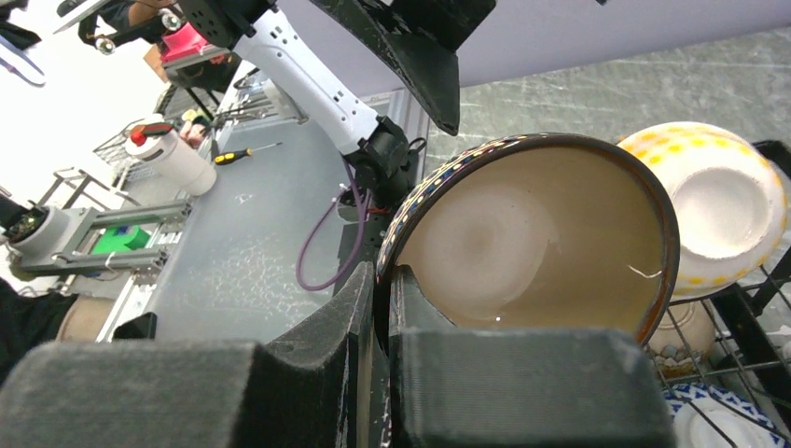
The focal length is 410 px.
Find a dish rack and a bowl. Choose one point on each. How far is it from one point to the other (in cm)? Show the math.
Dish rack: pixel (745, 315), depth ≈ 37.1 cm
Bowl: pixel (717, 176), depth ≈ 22.7 cm
Gap in the image plane ≈ 17.8 cm
Depth gap = 37.1 - 22.7 = 14.4 cm
Distance = sqrt(gap in the image plane^2 + depth gap^2) = sqrt(17.8^2 + 14.4^2) = 22.9 cm
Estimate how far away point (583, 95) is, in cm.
69.4
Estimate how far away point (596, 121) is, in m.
0.652
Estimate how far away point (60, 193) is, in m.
2.156
